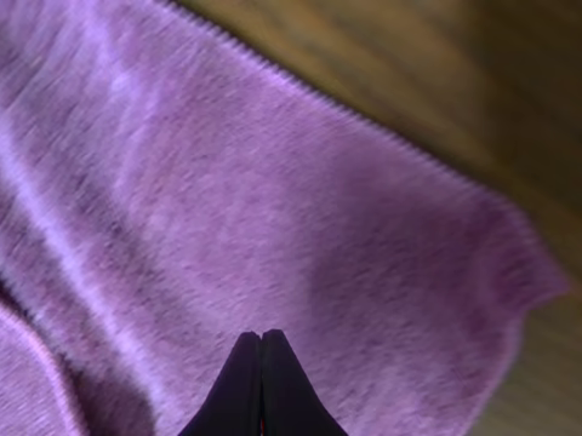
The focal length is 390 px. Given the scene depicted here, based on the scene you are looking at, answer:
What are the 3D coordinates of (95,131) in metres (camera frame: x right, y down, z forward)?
(-0.064, -0.028, 0.122)

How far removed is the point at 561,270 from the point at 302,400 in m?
0.116

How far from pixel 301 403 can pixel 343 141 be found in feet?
0.285

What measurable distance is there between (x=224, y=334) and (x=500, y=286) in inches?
3.68

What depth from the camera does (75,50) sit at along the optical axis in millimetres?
119

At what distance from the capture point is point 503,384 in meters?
0.142

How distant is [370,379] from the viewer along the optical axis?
139 mm

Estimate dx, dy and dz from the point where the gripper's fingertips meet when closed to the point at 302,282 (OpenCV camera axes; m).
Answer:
(0.012, -0.013, 0.038)

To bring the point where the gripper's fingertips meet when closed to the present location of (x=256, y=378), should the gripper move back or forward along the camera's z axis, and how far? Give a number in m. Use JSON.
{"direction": "back", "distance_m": 0.024}

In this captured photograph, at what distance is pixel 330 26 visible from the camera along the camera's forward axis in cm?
12.3

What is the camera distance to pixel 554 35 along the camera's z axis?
12.7cm

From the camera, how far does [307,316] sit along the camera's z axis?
13.4 cm

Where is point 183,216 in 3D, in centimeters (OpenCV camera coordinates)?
(-3.6, -0.1, 12.7)

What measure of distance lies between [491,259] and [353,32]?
0.283ft

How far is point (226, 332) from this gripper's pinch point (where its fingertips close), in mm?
41

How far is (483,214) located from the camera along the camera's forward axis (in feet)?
0.437

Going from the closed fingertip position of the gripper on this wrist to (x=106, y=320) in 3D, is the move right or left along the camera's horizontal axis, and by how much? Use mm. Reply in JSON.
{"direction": "left", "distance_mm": 54}

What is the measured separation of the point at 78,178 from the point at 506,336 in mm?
153

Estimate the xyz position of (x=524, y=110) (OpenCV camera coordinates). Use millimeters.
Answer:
(73, -34, 130)

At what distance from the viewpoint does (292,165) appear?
0.127 m

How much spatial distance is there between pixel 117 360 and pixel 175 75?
98 mm

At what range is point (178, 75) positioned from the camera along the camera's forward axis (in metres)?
0.121
